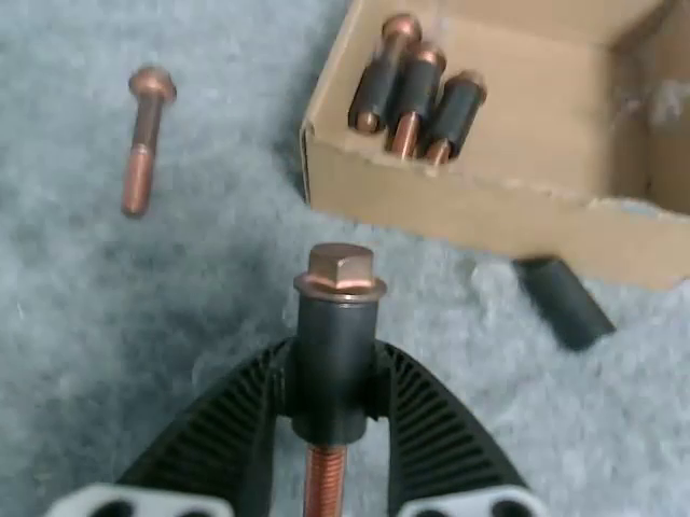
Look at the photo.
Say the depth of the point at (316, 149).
17.0 centimeters.

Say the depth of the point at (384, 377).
11.5 centimeters.

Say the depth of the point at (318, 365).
11.2 centimeters.

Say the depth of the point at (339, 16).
27.8 centimeters.

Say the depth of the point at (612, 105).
25.7 centimeters.

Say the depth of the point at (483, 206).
17.4 centimeters.

